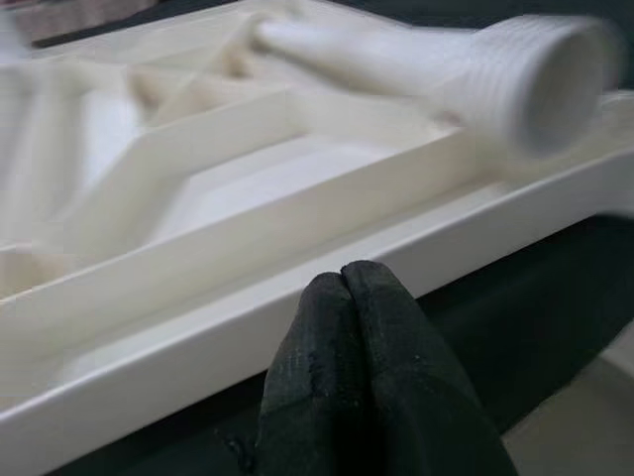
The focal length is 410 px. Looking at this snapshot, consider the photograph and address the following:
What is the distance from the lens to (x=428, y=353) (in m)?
0.062

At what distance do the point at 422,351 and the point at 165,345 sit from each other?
0.245ft

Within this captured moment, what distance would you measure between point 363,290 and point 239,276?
87mm

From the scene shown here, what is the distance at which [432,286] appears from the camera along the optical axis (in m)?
0.142

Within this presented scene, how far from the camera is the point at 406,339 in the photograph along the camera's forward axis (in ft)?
0.212

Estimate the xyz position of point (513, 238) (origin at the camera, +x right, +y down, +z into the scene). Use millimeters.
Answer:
(71, 0, 148)

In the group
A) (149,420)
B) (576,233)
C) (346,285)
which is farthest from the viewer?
(576,233)

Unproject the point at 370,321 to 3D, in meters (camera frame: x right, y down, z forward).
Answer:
(0.009, 0.015, 0.070)

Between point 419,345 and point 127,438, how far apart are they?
0.344 feet

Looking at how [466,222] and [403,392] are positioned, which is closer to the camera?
[403,392]

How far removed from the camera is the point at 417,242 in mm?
125

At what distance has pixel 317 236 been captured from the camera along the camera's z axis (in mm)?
163

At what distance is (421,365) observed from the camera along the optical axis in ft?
0.198

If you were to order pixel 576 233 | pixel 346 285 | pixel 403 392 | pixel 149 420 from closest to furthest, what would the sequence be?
1. pixel 403 392
2. pixel 346 285
3. pixel 149 420
4. pixel 576 233

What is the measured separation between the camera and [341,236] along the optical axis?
0.167m

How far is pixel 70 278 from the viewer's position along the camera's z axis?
13.2cm

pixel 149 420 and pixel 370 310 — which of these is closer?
pixel 370 310

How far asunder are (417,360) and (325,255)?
3.93 inches

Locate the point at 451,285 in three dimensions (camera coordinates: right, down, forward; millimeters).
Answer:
(50, 18, 153)

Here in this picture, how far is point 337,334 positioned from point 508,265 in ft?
0.378

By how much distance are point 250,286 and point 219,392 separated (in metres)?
0.039

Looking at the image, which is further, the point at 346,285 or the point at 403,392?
the point at 346,285

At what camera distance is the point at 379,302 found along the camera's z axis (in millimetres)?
73
